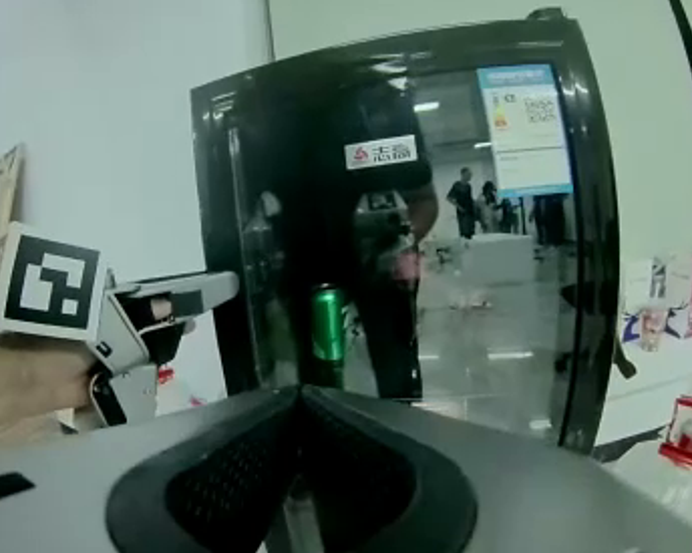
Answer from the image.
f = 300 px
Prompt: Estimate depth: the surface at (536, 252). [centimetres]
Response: 25.4

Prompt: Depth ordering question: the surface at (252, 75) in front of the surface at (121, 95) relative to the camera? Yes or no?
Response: Yes.

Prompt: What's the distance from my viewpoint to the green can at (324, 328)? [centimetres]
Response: 28.9

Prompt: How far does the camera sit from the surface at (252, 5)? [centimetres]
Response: 80.1

